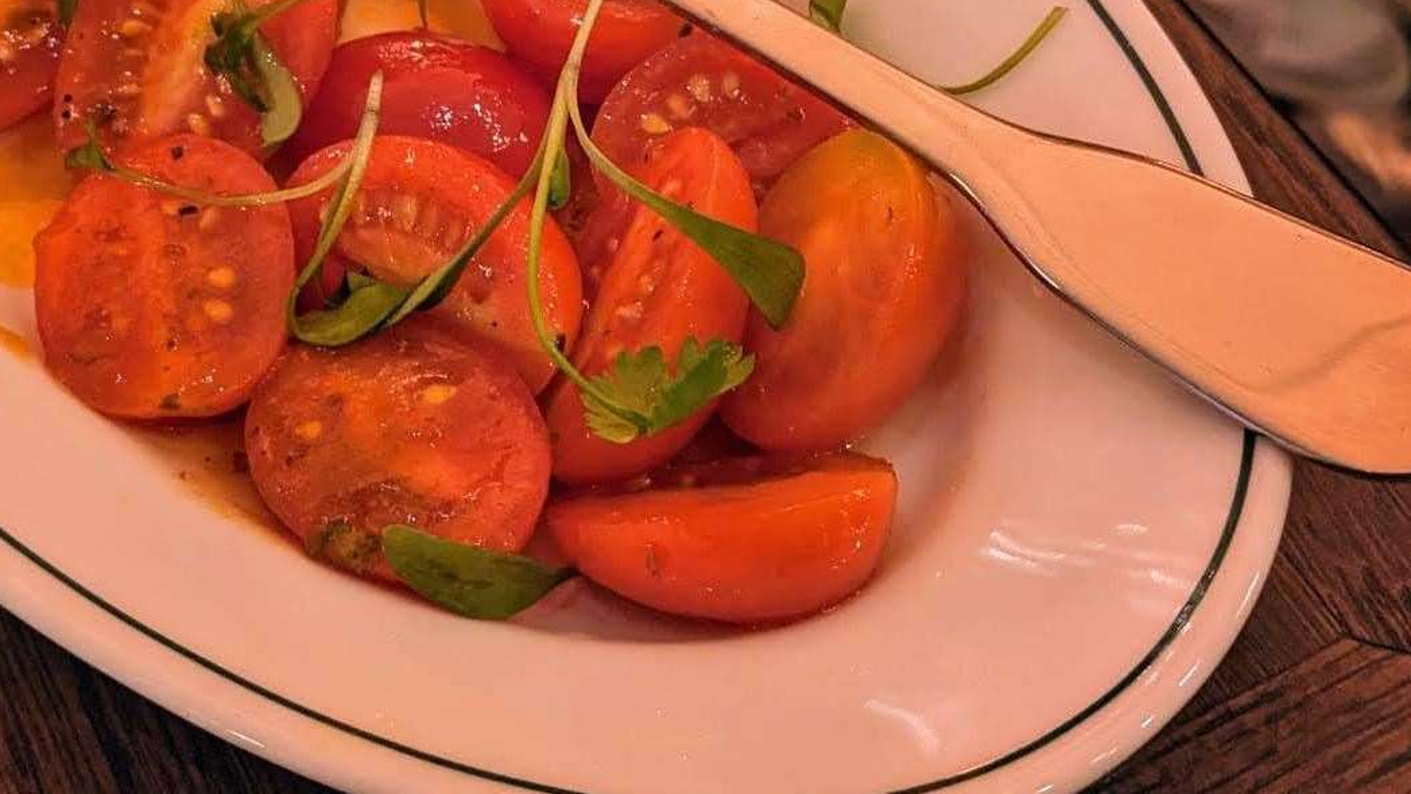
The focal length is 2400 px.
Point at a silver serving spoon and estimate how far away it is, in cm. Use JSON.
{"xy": [1038, 194], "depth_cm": 27.1}
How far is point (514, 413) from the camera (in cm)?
26.6
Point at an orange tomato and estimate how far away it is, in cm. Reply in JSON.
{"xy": [735, 534], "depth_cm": 25.5}
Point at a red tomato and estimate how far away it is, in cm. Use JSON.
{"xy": [654, 305], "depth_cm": 27.1}
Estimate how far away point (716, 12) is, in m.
0.293
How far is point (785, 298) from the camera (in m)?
0.269
